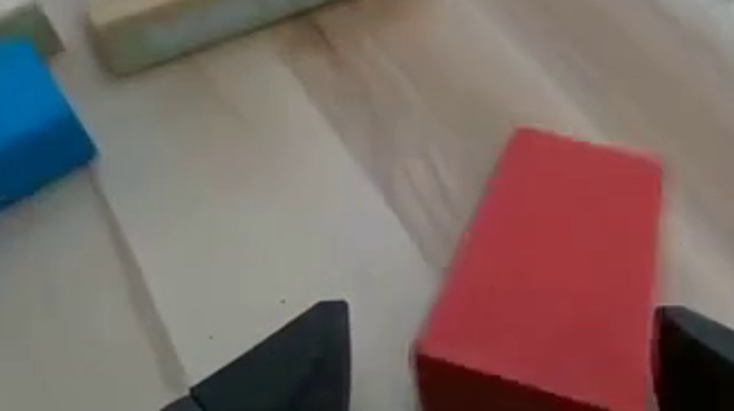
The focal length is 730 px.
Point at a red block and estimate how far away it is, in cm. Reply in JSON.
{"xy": [535, 340], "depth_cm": 9.7}
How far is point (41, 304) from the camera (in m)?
0.125
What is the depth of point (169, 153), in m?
0.142
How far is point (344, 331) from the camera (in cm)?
10.3
